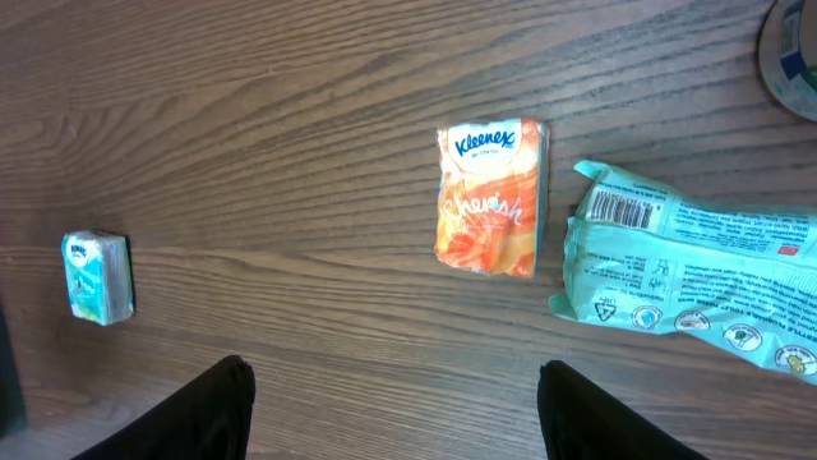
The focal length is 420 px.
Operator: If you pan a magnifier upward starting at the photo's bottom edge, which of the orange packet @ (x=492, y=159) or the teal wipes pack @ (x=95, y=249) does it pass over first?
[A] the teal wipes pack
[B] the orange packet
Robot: [A] the teal wipes pack
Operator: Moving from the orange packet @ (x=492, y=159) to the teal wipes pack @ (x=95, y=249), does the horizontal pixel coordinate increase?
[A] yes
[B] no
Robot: [B] no
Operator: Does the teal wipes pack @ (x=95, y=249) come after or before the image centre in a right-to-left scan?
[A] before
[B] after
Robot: [B] after
